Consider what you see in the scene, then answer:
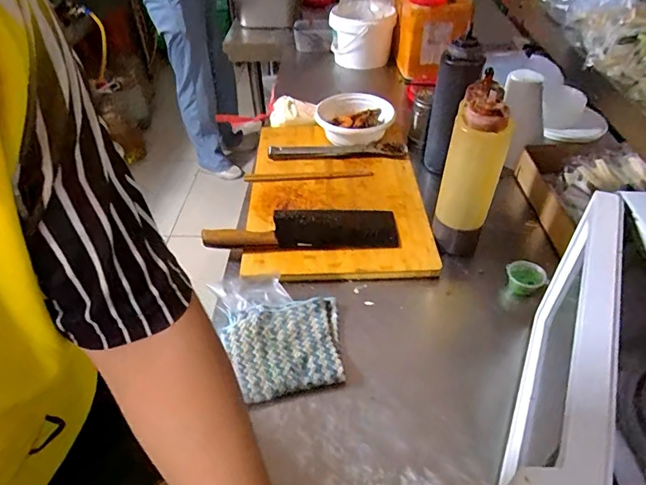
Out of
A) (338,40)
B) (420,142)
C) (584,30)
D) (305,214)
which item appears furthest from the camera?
(338,40)

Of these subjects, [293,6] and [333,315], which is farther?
[293,6]

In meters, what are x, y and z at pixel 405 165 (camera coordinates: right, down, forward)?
(0.167, -0.156, 0.906)

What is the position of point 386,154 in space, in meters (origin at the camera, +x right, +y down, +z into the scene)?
(0.129, -0.179, 0.914)

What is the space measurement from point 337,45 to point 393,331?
917mm

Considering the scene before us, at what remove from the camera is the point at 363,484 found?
0.489 m

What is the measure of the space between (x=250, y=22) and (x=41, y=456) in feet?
4.456

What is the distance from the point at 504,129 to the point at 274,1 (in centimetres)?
104.0

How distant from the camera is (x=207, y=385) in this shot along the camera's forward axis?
33.0cm

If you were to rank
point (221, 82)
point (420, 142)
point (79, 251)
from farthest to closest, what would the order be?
point (221, 82) → point (420, 142) → point (79, 251)

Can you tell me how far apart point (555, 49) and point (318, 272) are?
0.508 metres

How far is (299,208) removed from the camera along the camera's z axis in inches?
31.93

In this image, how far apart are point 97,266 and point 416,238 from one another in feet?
1.858

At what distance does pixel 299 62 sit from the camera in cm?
138.0

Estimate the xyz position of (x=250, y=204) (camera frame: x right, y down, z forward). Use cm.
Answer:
(-13.5, -7.0, 83.2)

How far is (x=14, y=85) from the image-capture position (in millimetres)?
200

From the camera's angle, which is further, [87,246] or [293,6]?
[293,6]

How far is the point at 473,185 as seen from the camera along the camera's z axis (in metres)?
0.664

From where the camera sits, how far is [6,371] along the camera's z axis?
29.4cm

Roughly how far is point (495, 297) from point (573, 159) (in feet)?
1.259

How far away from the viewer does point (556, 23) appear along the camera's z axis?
2.123ft

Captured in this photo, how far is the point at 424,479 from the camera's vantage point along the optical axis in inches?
19.13

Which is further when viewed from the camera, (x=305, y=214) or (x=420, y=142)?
(x=420, y=142)
